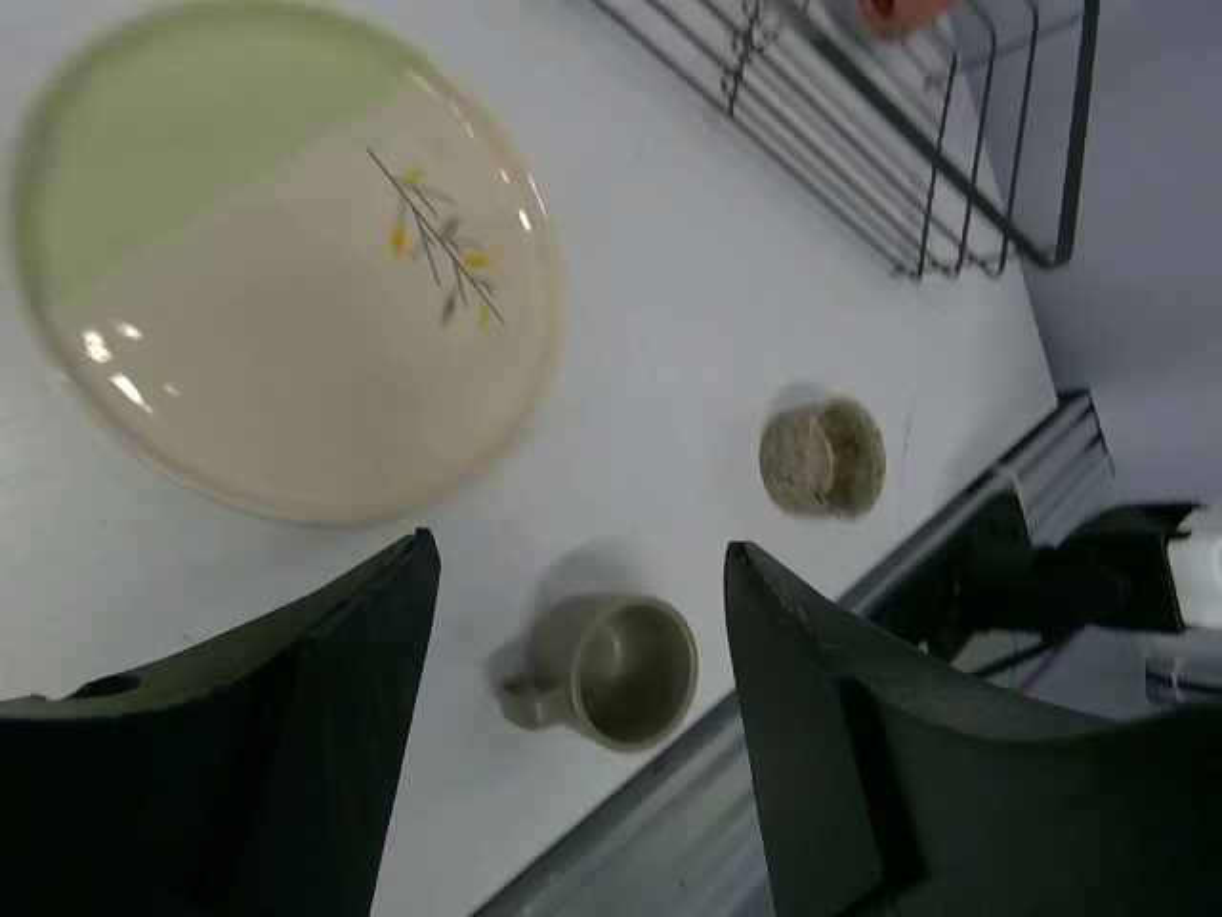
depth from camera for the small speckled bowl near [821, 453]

0.467 m.

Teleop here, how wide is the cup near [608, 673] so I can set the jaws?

0.076 m.

